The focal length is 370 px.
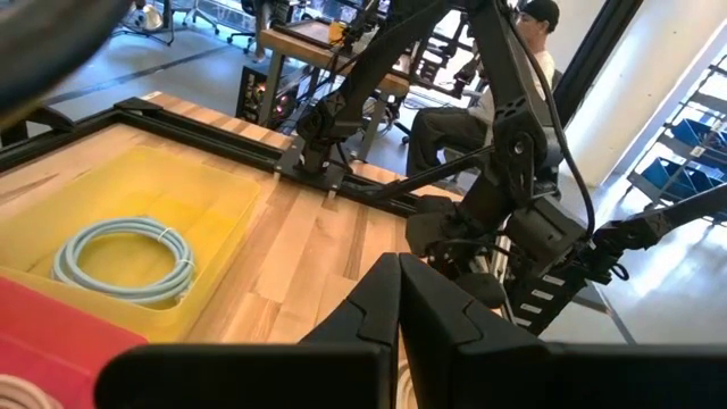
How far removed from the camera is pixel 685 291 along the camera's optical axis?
9.427 feet

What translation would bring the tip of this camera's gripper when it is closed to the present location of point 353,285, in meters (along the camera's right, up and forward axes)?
(-0.027, -0.090, 0.409)

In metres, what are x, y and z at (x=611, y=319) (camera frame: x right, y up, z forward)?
(1.538, -0.697, 2.279)

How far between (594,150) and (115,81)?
462.9 centimetres

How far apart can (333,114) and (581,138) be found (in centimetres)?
426.1

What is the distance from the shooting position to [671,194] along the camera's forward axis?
381.1 cm

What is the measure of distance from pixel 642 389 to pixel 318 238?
1.828ft

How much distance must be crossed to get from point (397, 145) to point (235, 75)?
5.952 ft

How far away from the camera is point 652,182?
153.61 inches

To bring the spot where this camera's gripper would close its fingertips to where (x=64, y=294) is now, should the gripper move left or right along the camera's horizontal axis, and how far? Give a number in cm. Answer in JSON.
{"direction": "left", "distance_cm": 27.0}

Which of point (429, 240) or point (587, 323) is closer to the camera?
point (429, 240)

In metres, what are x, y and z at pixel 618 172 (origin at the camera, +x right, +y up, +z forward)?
(2.911, 0.417, 4.201)

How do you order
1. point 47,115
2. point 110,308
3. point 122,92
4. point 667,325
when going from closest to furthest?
point 110,308, point 47,115, point 667,325, point 122,92

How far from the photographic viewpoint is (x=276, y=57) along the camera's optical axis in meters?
1.88

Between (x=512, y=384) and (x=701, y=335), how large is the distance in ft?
10.87

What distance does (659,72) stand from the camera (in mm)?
3557

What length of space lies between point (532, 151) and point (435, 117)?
212.9 centimetres

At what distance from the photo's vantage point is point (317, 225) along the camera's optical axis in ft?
2.00

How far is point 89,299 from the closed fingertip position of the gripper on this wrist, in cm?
32.4

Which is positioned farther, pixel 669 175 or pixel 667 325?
pixel 669 175

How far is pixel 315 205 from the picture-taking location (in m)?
0.66

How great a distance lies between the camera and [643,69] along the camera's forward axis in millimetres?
3602

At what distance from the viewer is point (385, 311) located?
0.07 m

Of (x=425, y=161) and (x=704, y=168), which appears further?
(x=704, y=168)

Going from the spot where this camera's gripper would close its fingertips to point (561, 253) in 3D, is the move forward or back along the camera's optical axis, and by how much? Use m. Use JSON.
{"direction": "forward", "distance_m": 0.274}

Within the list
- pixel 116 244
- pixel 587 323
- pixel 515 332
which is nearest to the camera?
pixel 515 332

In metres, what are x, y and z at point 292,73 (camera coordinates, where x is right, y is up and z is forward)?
(-0.528, 0.973, 2.646)
